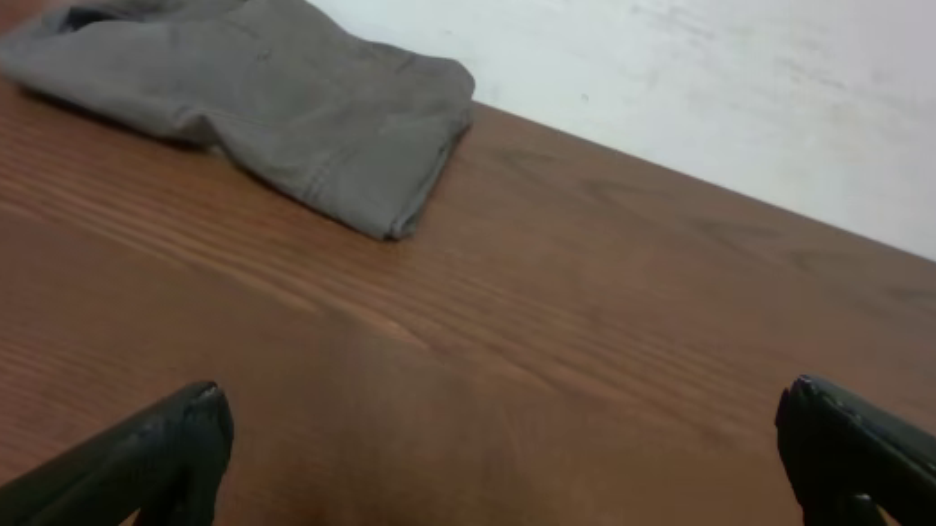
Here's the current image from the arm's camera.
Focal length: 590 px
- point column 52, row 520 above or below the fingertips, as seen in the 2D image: below
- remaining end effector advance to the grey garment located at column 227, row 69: 35 centimetres
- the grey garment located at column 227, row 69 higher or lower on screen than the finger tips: higher
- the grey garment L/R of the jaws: left
